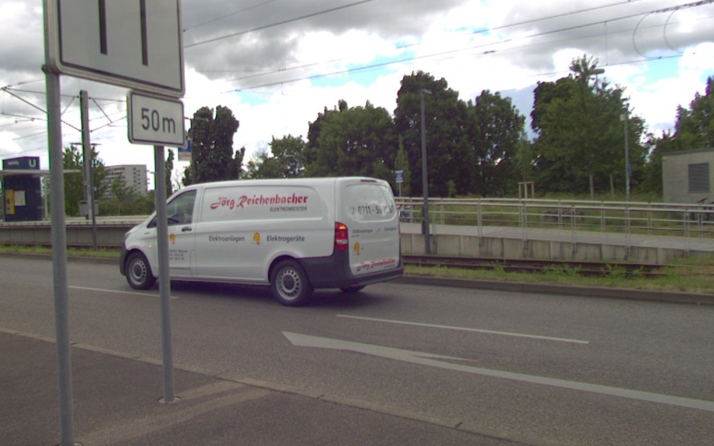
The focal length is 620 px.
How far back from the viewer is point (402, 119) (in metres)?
44.7

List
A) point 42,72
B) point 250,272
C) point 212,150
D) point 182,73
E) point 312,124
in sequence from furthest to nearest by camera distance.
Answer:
point 212,150 > point 312,124 > point 250,272 > point 182,73 > point 42,72

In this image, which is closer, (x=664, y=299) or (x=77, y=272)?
(x=664, y=299)

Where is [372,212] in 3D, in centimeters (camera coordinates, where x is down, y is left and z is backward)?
(-13, -19, -820)

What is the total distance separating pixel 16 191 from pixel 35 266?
66.1 feet

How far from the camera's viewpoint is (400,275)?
8.28 metres

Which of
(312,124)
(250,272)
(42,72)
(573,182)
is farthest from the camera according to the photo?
(312,124)

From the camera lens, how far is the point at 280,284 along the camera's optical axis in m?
9.07

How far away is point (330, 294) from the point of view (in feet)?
28.1

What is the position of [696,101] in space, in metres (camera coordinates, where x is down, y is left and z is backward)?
(-8.03, -22.61, -44.80)

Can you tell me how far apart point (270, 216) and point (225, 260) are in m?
1.04

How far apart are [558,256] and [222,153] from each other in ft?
144

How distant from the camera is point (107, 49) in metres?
3.49

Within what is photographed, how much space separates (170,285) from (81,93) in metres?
23.1

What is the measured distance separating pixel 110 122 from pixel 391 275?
88.3ft

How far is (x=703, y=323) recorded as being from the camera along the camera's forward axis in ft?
25.3

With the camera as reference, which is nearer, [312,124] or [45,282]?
[45,282]

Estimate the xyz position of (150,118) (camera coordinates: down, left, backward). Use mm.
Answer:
(-674, 1371, -3925)

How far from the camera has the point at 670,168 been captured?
1289 inches

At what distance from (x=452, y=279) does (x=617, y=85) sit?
2434 cm

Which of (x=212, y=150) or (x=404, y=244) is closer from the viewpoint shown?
(x=404, y=244)

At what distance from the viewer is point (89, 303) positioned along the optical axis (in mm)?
9328

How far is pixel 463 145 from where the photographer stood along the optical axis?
43.8 meters
